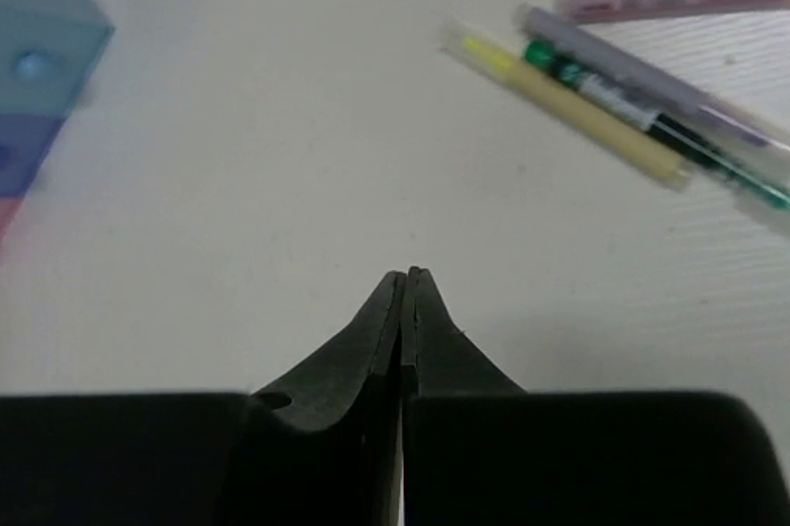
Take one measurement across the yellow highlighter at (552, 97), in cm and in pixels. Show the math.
Actual size: about 12.0 cm
Edges: (443, 31), (687, 179)
Apparent size = sqrt((687 - 443)^2 + (179 - 31)^2) = 285 px
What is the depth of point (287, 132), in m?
0.314
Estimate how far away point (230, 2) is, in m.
0.328
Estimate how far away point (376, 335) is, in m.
0.100
